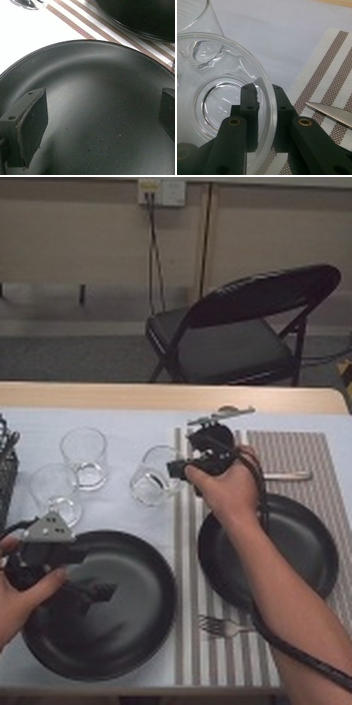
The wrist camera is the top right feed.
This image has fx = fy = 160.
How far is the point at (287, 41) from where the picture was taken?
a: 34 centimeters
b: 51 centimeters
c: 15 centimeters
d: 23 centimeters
d
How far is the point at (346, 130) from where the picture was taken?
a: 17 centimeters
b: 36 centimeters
a
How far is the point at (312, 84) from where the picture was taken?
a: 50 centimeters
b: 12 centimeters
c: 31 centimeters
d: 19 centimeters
d
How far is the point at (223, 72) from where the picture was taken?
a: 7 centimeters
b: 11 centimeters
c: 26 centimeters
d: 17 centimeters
d
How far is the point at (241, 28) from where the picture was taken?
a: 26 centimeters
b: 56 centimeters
a
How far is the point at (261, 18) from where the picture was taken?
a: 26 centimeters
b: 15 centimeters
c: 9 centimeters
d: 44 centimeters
a
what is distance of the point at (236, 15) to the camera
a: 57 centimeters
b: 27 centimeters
b
